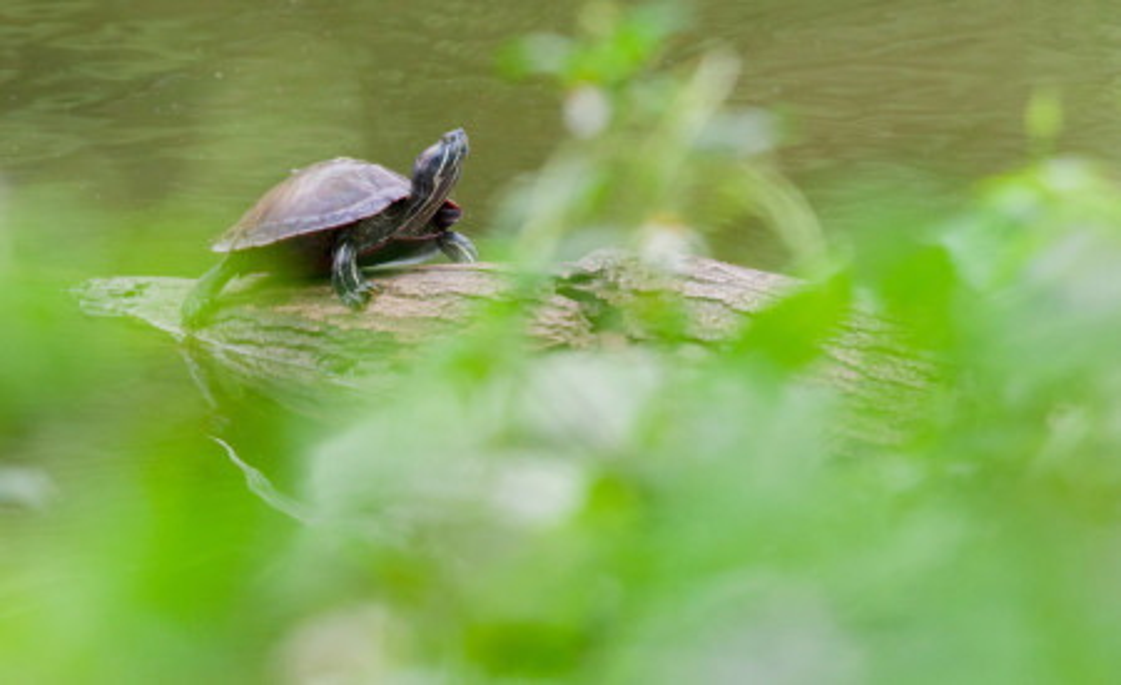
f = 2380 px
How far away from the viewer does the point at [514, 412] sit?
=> 1.08 m.
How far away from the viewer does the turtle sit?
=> 2.52 m.
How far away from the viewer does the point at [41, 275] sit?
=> 1.20 m.
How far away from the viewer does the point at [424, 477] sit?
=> 1.08 m.
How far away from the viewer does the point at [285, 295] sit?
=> 2.57 m.
